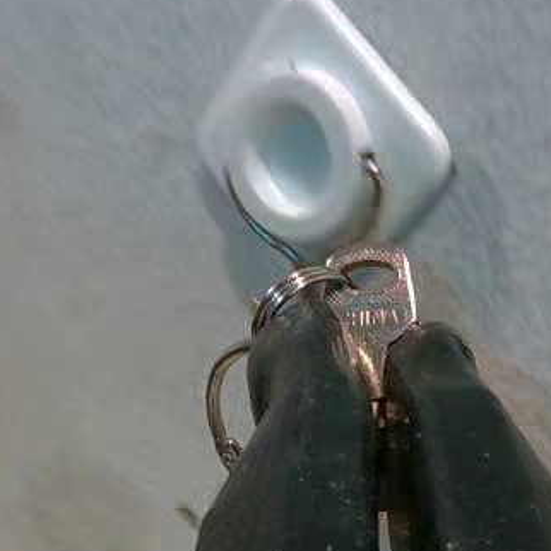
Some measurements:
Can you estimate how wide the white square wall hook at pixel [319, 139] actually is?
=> 46 mm
